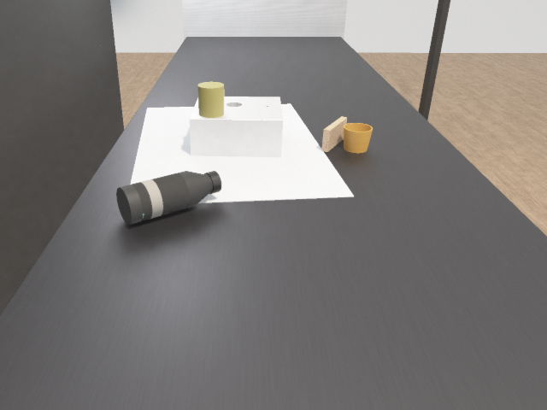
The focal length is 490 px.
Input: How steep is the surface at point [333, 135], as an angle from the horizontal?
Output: 90 degrees
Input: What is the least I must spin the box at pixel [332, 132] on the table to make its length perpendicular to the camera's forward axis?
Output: 62 degrees
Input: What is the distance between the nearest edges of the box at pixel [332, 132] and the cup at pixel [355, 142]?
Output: 9 millimetres
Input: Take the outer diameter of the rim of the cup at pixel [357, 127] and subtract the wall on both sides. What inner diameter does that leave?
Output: 45 millimetres
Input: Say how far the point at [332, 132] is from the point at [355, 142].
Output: 40 millimetres
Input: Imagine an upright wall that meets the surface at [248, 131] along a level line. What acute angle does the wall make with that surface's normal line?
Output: 90 degrees
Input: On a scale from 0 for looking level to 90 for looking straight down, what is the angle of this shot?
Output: 28 degrees
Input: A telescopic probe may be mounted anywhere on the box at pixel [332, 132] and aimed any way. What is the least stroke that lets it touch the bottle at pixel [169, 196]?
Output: 243 millimetres
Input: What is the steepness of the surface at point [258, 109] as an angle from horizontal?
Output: 0 degrees
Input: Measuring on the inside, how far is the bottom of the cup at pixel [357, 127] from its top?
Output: 34 millimetres
